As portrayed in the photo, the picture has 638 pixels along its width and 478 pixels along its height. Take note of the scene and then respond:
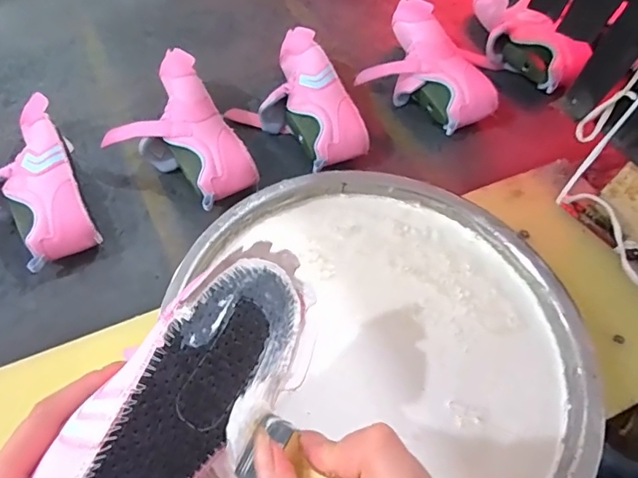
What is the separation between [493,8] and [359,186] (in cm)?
53.8

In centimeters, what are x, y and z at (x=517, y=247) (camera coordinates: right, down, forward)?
(17.8, 0.8, 46.4)

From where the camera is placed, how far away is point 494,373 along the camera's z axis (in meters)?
0.411

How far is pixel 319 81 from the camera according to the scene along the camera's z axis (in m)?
0.664

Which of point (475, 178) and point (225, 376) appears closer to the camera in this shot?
point (225, 376)

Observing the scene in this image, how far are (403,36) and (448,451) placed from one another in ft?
2.056

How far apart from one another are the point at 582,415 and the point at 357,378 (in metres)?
0.167

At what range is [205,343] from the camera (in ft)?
0.808

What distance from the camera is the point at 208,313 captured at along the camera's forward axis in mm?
250

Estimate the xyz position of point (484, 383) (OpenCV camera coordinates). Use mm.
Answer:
(131, 116, 405)

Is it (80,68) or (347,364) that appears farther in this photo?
(80,68)

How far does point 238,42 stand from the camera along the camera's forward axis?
31.70 inches

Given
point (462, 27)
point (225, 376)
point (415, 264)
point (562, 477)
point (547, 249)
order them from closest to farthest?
point (225, 376) → point (562, 477) → point (415, 264) → point (547, 249) → point (462, 27)

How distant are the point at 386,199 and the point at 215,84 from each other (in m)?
0.380

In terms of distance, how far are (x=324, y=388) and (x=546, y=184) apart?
41.0 centimetres

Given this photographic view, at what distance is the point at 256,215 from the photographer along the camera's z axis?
1.508 ft

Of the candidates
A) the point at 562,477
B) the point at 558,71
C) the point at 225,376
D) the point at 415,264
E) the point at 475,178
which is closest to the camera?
the point at 225,376

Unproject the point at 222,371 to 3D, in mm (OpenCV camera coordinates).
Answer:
(-51, 70, 252)

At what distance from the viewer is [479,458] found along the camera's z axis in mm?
375

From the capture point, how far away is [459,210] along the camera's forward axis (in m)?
0.482

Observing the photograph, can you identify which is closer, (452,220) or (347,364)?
(347,364)

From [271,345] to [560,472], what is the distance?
0.798ft

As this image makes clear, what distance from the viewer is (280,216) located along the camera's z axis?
47.3cm
